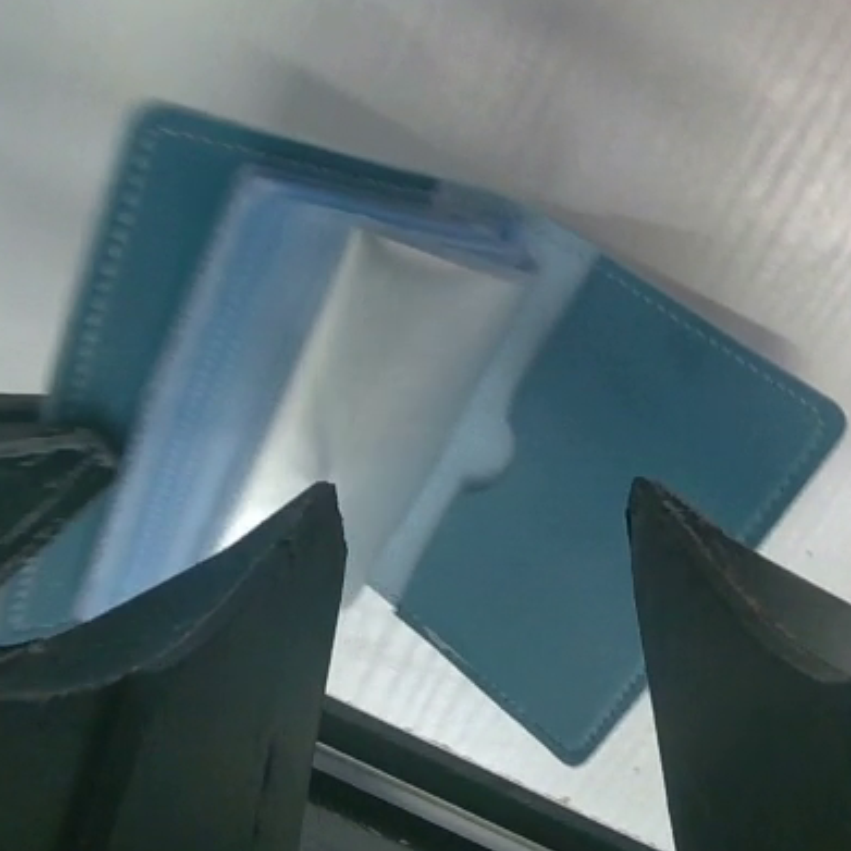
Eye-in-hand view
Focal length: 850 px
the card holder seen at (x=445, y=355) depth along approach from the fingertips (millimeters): 27
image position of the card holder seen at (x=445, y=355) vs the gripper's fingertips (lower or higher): higher
